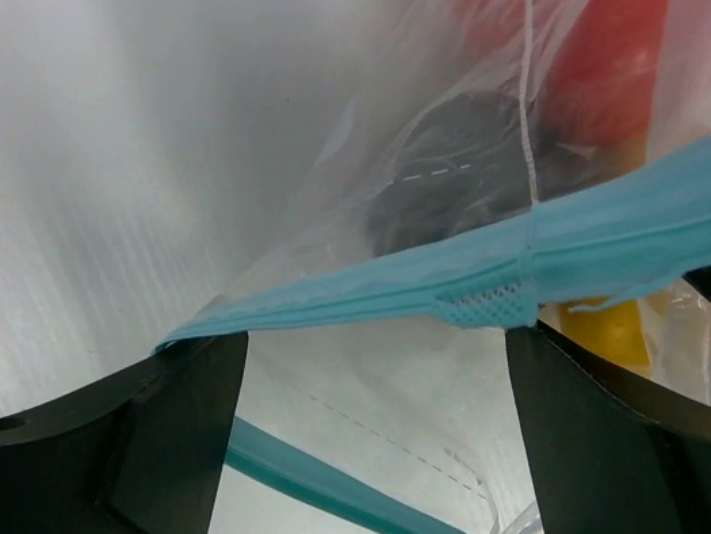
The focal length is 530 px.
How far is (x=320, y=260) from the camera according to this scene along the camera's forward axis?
0.18m

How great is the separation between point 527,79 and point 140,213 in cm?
13.6

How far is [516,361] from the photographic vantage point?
0.14 m

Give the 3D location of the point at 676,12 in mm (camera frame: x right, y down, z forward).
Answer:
(118, -93, 188)

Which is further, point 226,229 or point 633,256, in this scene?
point 226,229

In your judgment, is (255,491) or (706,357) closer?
(255,491)

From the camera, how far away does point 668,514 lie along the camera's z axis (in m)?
0.07

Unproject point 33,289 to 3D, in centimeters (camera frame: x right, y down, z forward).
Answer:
(-9.5, 0.7, 15.7)

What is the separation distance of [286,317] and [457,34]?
123mm

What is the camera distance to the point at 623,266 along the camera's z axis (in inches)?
3.08

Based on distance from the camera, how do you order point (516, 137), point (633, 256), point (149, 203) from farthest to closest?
point (516, 137)
point (149, 203)
point (633, 256)

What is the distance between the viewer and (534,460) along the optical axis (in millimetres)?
123

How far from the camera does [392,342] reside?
190 mm

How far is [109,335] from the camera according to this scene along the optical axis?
0.17 metres

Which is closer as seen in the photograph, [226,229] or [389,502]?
[226,229]

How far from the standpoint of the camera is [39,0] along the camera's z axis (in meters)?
0.15

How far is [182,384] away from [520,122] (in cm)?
14.3

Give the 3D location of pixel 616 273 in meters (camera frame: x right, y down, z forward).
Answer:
(0.040, 0.001, 0.080)

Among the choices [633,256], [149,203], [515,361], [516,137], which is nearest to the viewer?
[633,256]

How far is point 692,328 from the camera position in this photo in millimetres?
214

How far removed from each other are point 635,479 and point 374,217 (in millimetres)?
122

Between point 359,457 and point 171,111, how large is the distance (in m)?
0.13
